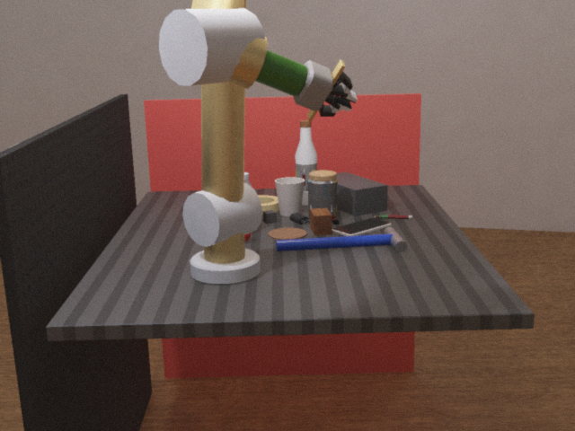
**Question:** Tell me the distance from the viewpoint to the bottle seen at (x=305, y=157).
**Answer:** 194 centimetres.

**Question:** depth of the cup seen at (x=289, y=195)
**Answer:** 185 centimetres.

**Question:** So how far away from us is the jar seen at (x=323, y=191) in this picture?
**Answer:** 177 centimetres.

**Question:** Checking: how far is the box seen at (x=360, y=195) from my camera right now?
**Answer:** 185 centimetres.

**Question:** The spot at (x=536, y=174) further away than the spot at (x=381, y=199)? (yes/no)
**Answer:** Yes.

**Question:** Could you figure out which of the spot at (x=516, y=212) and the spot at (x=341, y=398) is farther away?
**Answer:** The spot at (x=516, y=212).

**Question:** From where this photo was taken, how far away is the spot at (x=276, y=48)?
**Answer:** 412 centimetres.

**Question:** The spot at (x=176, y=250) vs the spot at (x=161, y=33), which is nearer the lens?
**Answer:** The spot at (x=161, y=33).

